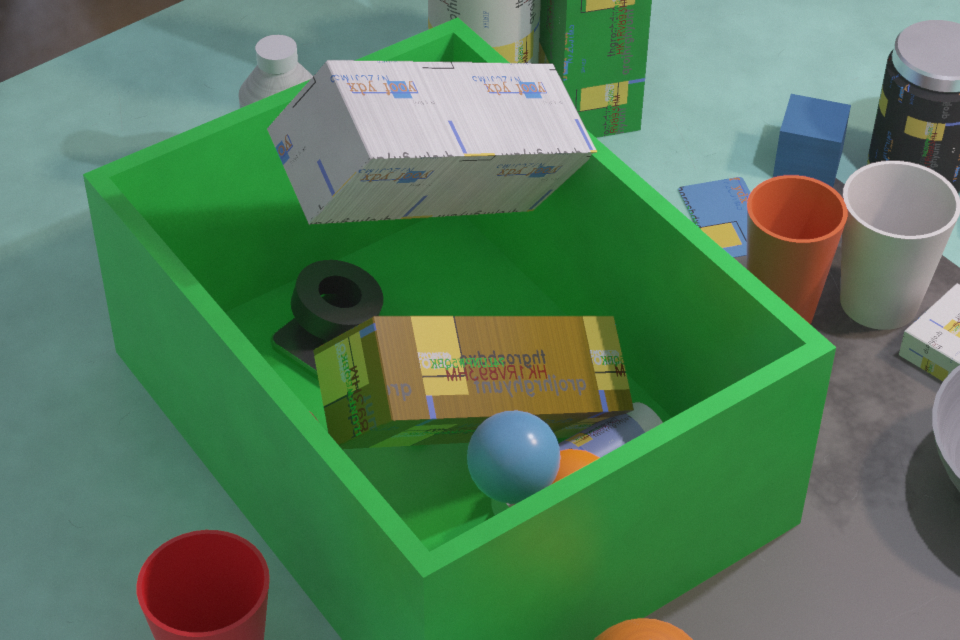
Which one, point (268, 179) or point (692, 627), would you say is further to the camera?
point (268, 179)

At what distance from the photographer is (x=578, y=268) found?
4.466 feet

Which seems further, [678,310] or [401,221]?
[401,221]

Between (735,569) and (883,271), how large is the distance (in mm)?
252

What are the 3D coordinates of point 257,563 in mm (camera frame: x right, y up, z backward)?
(-133, -145, -1144)

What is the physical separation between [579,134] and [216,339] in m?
0.286

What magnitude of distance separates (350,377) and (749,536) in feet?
0.925

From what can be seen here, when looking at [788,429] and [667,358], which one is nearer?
[788,429]

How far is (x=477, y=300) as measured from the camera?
141.7cm

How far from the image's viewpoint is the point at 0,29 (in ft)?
9.523

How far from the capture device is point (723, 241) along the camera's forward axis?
1.467 m

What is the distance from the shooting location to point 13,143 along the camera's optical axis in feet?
5.063

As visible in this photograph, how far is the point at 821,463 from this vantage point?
1313 mm

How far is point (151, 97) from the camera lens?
1.585 metres

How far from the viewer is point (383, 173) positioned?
116.6 centimetres

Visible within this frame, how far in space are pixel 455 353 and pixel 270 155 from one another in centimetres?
23.7

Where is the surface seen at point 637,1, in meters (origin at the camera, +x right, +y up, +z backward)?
(0.120, 0.243, -1.464)
